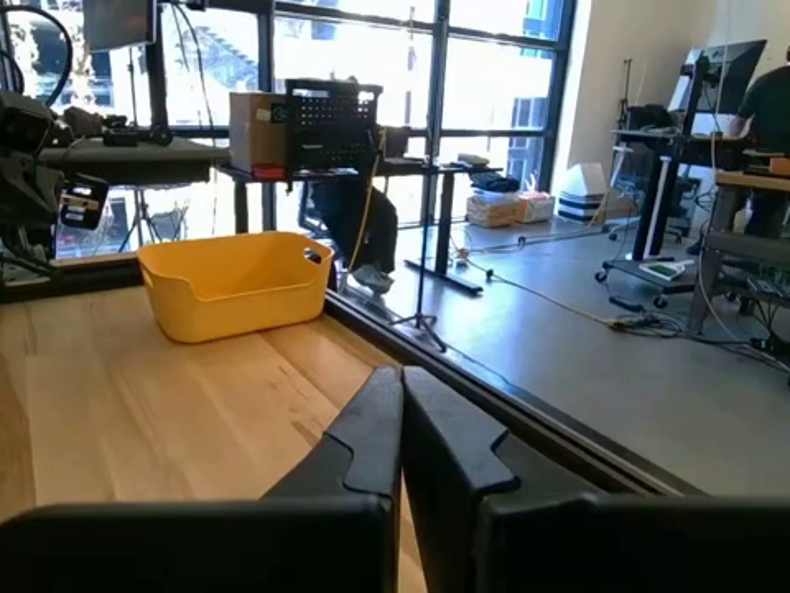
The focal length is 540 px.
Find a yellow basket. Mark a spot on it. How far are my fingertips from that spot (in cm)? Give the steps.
Where the fingertips would meet: pixel (409, 389), depth: about 10.9 cm
Yellow basket: pixel (236, 272), depth: about 68.0 cm
Ahead = object depth - fingertip depth = 68.0 - 10.9 = 57.1 cm
Right of the fingertips: about -16.5 cm
Down from the fingertips: about -5.1 cm
Total distance = sqrt(ahead^2 + right^2 + down^2) = sqrt(57.1^2 + (-16.5)^2 + (-5.1)^2) = 59.7 cm
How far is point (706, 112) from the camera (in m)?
2.987
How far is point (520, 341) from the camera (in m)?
2.719
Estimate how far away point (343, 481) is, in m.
0.061
